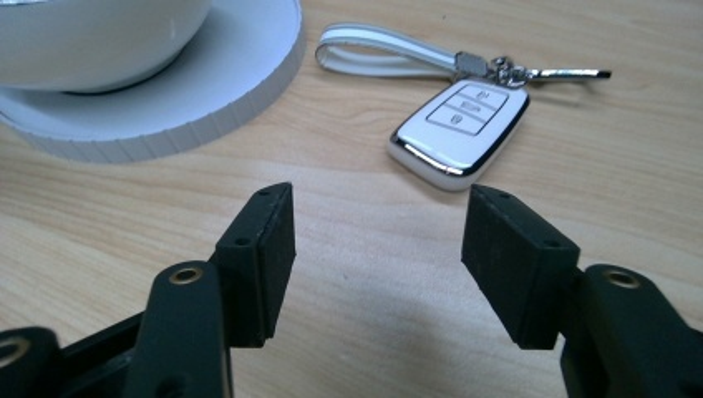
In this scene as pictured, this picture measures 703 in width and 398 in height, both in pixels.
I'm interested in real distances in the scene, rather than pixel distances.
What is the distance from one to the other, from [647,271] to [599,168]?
0.049m

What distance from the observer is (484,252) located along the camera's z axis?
90 millimetres

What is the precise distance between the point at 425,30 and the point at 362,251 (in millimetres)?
149

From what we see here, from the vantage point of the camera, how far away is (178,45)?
15.9 centimetres

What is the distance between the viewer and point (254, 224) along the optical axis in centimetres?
7.8

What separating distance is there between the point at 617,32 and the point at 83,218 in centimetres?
30.2

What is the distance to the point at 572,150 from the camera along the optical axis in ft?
0.549

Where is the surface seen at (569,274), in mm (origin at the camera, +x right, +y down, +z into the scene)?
(43, 15, 70)

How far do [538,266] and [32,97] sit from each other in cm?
22.0

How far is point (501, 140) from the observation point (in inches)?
6.02

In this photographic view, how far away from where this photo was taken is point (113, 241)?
0.145 m

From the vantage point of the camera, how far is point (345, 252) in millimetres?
141

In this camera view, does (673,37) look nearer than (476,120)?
No

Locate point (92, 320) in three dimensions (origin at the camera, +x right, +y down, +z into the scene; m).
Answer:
(-0.093, 0.044, 0.128)

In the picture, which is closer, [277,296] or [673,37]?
[277,296]

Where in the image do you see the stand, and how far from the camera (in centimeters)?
(206, 82), 17.2 centimeters

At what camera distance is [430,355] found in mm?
121
